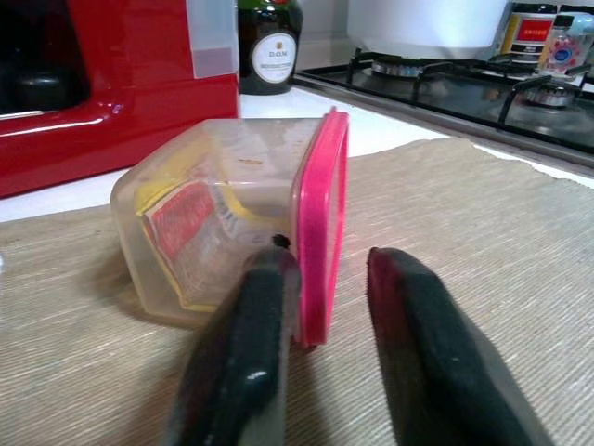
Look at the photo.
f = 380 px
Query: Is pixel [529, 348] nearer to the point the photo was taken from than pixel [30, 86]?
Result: yes
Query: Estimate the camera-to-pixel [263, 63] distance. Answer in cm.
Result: 43.4
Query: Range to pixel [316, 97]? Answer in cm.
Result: 46.2
